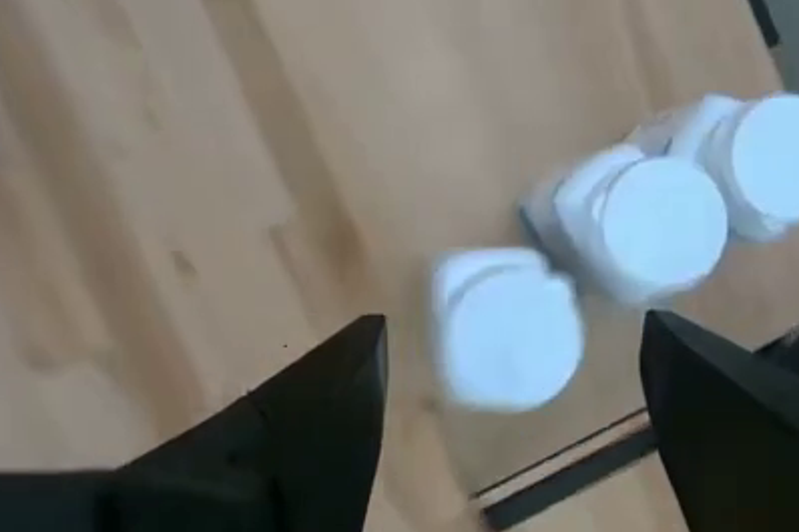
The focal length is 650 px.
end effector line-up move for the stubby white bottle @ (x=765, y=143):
8 centimetres to the right; 1 centimetre up
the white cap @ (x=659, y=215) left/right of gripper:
Right
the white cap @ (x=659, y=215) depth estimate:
18 centimetres
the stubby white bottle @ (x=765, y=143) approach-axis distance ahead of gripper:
9 centimetres
